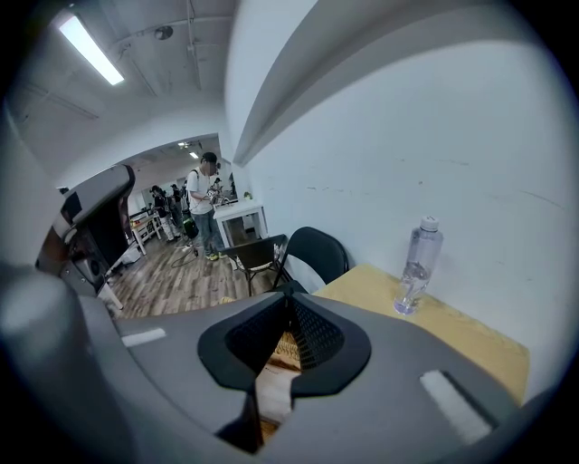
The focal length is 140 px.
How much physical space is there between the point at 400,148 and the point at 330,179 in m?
0.279

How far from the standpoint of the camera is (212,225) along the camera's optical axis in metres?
1.903

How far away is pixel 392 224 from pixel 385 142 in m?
0.218

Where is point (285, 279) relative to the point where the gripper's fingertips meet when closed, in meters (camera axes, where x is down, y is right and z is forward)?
(0.497, -0.065, 1.256)

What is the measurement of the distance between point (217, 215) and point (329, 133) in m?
1.433

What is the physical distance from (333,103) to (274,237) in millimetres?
833

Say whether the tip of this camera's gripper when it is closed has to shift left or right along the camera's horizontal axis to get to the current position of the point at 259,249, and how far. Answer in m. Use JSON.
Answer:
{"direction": "left", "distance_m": 0.229}

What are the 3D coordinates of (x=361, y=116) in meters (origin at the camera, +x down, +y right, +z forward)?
(-0.312, 0.195, 0.298)

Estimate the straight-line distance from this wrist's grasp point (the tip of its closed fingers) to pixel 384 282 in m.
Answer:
0.387

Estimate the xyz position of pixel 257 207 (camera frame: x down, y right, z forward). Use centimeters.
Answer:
(-22.1, -40.9, 155.5)

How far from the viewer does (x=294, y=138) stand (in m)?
0.628

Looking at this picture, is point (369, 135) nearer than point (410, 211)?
No

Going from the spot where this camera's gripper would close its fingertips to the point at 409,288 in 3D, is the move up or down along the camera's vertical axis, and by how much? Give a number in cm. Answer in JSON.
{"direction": "down", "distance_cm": 7.9}

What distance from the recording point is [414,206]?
26.0 centimetres

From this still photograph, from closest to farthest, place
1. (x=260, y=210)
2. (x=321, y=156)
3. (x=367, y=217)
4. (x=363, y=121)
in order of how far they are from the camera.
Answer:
(x=363, y=121)
(x=367, y=217)
(x=321, y=156)
(x=260, y=210)

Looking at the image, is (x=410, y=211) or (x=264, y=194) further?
(x=264, y=194)

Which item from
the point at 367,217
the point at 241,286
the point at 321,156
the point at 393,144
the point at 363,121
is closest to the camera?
the point at 393,144

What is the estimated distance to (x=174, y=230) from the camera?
118.31 inches

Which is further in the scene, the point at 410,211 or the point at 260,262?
the point at 260,262

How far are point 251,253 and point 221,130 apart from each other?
2481mm

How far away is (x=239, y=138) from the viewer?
3.662 ft

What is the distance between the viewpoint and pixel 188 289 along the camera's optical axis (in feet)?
4.423

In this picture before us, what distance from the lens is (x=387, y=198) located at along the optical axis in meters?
0.323

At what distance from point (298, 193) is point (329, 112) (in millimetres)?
441

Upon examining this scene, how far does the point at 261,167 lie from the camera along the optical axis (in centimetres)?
124.5

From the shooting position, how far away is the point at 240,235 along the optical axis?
264.6 cm

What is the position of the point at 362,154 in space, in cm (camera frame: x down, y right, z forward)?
(-21.3, 20.6, 34.8)
